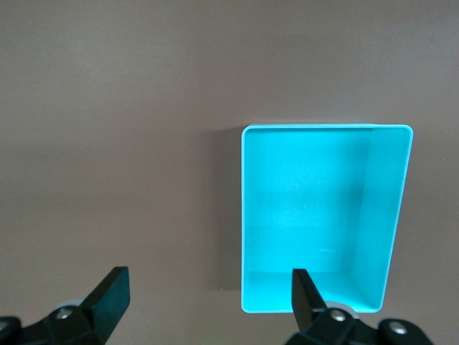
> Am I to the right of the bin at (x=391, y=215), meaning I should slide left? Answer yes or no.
no
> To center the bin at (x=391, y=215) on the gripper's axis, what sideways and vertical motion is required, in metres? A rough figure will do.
right by 0.27; down by 0.04
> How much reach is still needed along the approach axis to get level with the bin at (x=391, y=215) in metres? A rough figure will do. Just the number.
0.27
